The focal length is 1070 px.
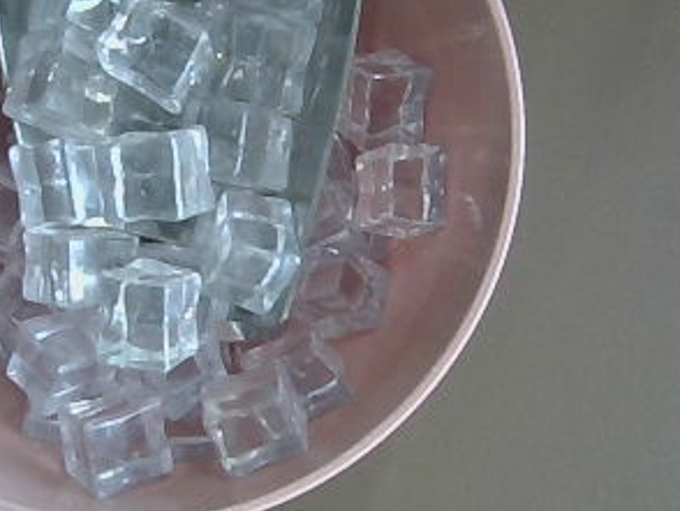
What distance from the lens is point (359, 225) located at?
312mm

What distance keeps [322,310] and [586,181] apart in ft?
0.368

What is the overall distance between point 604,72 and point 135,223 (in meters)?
0.181

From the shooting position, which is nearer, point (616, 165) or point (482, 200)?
point (482, 200)

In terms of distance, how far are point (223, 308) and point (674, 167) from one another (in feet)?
0.579

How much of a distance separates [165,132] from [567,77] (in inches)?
6.37

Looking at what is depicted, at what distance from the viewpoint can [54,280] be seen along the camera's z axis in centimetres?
27.6

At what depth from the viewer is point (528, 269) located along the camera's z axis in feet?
1.208

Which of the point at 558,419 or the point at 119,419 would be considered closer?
the point at 119,419

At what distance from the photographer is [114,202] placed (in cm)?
27.4

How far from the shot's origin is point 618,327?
369mm

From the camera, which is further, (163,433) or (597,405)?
(597,405)

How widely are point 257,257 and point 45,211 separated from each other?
0.059 m

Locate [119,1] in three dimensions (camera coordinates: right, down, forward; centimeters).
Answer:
(-5.7, -6.6, 27.5)

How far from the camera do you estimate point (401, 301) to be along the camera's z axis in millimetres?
317

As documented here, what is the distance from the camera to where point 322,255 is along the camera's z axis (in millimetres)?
311

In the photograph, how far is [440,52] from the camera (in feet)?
1.000

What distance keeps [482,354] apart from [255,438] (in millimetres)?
110

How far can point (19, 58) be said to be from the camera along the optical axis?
27.7cm

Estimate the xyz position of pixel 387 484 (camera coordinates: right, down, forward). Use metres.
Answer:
(0.016, 0.077, 0.360)

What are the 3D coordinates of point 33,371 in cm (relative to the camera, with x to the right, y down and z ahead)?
(-8.3, 3.1, 28.2)
